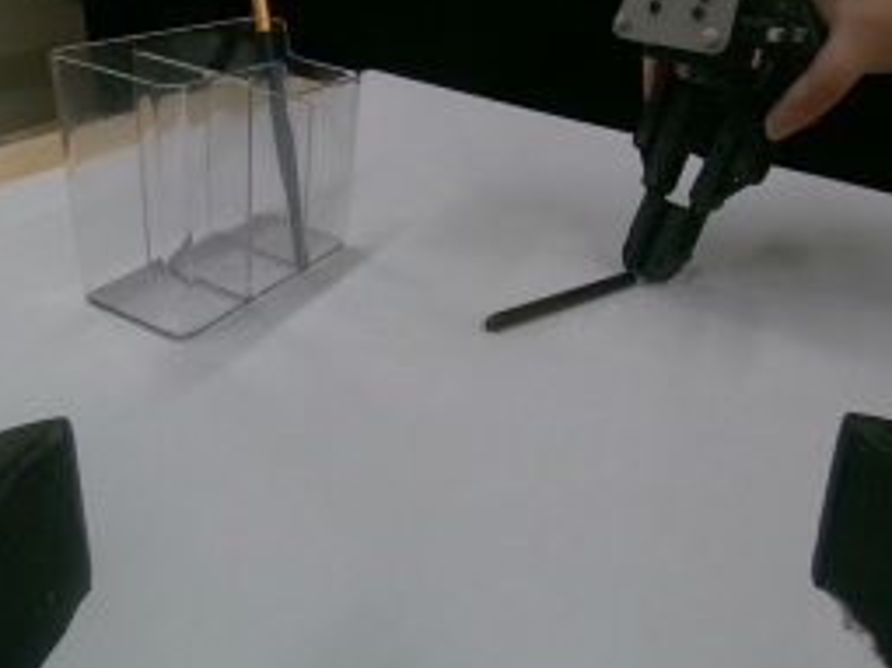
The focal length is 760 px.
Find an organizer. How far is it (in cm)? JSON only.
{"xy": [187, 134], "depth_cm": 26.6}
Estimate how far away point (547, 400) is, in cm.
30.1
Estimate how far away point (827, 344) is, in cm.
36.1
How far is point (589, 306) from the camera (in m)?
0.368
